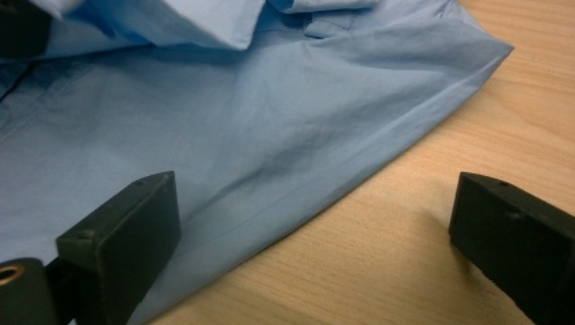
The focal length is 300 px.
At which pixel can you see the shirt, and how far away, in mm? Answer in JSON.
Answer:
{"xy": [238, 122], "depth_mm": 98}

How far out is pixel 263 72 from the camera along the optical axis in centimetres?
10.6

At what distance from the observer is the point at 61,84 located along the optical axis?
0.11 meters

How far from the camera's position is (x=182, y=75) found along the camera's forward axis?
111 millimetres

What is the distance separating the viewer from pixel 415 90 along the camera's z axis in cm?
9.9

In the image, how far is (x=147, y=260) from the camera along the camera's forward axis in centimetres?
6.7

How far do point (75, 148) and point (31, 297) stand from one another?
6.6cm

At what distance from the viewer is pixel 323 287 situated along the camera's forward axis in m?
0.09

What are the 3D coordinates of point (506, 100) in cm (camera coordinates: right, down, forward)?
(9.0, -2.5, 12.0)

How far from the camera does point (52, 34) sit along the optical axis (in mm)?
109

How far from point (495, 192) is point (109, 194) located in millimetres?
106

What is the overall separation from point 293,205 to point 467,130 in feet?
0.25

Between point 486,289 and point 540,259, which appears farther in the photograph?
point 486,289

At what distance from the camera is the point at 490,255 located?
0.07 metres

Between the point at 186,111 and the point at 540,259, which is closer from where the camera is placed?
the point at 540,259

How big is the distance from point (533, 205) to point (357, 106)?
53 mm

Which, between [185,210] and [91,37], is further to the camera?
[91,37]

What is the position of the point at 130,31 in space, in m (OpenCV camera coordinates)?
(-0.055, -0.046, 0.102)
